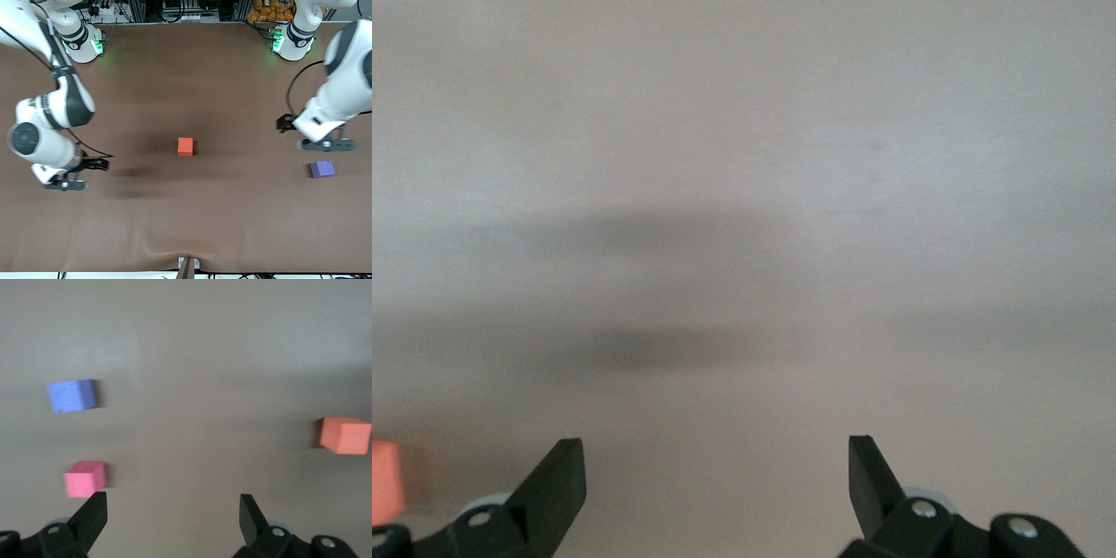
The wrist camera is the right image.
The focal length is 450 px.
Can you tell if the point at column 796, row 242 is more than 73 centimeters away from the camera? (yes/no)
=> No
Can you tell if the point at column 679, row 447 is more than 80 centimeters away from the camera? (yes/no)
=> No
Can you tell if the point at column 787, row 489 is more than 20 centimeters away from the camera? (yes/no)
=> Yes
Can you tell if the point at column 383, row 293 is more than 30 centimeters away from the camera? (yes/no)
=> Yes
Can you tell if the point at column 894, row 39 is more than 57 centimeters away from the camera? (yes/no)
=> No
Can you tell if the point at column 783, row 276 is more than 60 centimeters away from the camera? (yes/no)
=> No
